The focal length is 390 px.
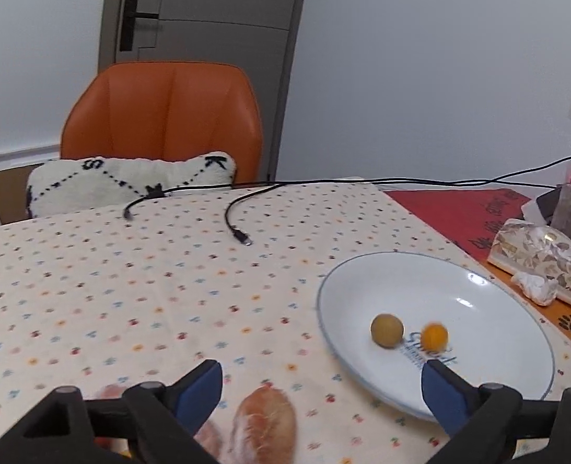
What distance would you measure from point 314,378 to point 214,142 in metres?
0.688

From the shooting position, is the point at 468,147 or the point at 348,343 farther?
the point at 468,147

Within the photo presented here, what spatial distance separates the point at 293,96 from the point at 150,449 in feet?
5.925

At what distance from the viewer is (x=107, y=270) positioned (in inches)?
13.91

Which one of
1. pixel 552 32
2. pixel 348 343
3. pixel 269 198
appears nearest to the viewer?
pixel 348 343

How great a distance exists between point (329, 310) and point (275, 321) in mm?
54

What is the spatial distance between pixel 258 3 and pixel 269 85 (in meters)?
0.405

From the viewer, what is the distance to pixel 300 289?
14.24 inches

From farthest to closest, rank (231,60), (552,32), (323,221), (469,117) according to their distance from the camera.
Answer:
(231,60), (469,117), (552,32), (323,221)

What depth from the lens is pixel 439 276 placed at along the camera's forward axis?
35.8 cm

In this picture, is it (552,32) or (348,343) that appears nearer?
(348,343)

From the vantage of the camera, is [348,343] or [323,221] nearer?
[348,343]

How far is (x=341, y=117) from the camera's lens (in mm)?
1453

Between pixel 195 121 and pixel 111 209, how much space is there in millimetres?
448

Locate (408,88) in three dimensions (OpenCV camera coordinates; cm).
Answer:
(37.7, -46.4, 113.6)

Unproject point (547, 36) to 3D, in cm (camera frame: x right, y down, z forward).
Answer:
(60.8, -49.8, 69.5)

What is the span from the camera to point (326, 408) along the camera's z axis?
243 mm

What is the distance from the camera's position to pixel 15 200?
1.297m

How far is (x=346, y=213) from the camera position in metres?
0.530

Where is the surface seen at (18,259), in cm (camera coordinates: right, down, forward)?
(-29.1, 2.0, 34.8)

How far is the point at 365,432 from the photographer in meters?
0.227

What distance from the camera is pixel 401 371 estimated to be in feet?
0.899

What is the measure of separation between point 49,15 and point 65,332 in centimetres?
148.3
